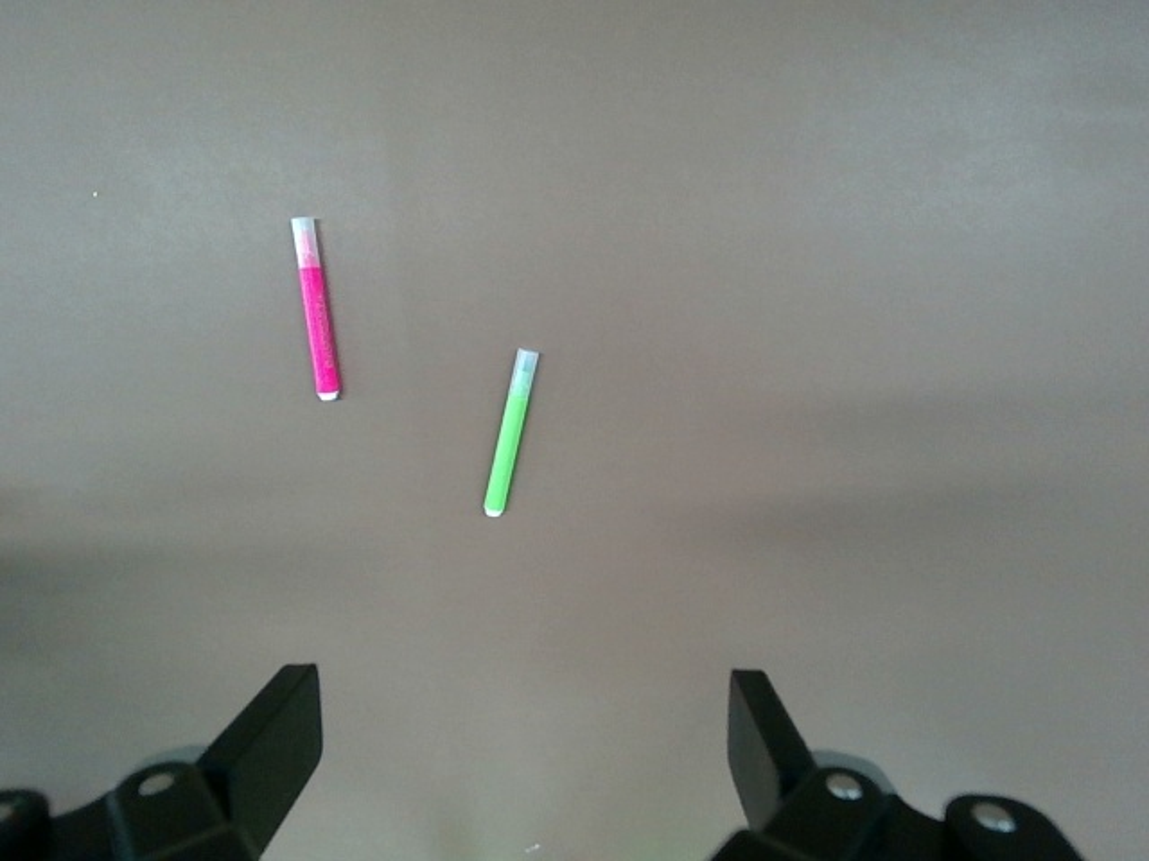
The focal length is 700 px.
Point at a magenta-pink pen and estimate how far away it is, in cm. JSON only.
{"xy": [325, 366], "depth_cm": 51.6}
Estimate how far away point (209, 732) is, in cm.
59.8
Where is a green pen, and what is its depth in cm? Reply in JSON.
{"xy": [528, 359], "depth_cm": 52.0}
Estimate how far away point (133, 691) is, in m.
0.588
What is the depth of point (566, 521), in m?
0.555
